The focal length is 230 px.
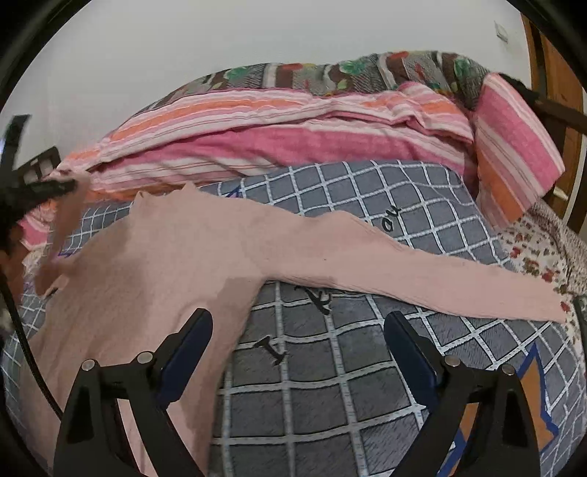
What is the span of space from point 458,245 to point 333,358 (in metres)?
0.228

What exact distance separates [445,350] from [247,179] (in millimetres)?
354

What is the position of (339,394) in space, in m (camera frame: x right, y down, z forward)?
(0.027, 0.093, 0.124)

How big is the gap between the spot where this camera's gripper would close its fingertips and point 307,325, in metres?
0.052

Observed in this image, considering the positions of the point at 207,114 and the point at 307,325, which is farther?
the point at 207,114

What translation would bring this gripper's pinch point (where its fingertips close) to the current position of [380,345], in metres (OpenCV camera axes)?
(0.061, 0.035, 0.022)

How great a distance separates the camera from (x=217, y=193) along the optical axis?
35.6 centimetres

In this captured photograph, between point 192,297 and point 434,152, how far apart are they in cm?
43.4

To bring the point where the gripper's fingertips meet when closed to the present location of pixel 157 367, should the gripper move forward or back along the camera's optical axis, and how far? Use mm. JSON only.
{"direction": "back", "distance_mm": 67}

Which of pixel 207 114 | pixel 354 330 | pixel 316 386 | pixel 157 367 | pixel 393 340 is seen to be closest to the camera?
pixel 157 367

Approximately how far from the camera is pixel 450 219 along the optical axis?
0.261 meters

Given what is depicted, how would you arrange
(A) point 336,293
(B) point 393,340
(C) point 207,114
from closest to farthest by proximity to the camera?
(B) point 393,340, (A) point 336,293, (C) point 207,114

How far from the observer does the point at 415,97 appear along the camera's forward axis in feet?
1.058

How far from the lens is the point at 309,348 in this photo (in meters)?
0.158

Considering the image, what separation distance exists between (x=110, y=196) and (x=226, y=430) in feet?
1.772

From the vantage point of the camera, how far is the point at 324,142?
1.127ft

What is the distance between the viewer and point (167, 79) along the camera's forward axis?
1.474ft

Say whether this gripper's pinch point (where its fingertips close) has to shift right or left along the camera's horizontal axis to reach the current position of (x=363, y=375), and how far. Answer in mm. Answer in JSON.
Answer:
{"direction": "right", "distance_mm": 44}

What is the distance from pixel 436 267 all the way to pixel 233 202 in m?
0.297

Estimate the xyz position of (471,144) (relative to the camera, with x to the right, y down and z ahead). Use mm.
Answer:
(338, -207, 308)

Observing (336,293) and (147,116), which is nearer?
(336,293)

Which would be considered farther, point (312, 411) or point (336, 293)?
point (336, 293)

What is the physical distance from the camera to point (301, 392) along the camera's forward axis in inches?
5.05

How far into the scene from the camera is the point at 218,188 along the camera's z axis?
0.359 metres

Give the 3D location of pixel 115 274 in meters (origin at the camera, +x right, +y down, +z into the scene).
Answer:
(-0.255, 0.033, 0.241)

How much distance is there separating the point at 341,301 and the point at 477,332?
133mm

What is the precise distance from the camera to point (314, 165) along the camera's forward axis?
1.115 ft
